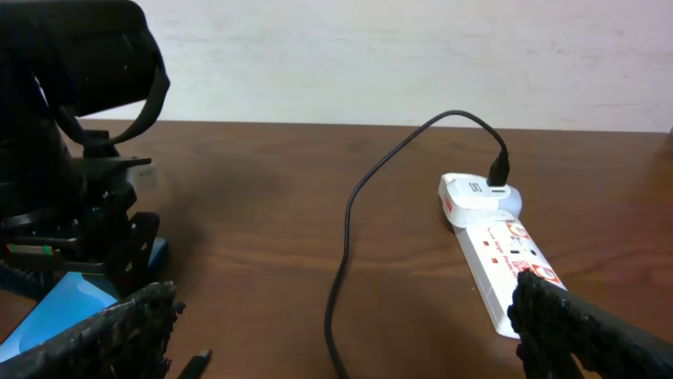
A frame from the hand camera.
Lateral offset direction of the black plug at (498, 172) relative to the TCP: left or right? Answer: right
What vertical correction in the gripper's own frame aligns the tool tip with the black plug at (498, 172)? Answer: down 1.9 in
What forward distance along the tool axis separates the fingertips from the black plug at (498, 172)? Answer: approx. 9.1 in
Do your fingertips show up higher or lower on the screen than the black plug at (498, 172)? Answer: lower
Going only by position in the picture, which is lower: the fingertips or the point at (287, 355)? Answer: the point at (287, 355)
